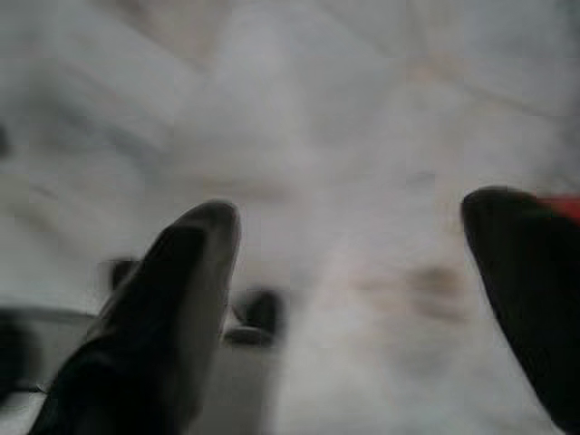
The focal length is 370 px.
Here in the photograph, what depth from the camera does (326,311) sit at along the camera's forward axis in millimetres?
637

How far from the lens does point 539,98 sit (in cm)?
77.7

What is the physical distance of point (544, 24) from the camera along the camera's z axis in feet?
2.539

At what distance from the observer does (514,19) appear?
766 mm

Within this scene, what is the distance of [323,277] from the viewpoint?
2.063 ft

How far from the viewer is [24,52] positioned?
74.6cm

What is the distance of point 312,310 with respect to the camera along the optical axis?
0.633m

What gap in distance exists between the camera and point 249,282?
0.613 meters

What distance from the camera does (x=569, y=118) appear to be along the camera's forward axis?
78.7cm
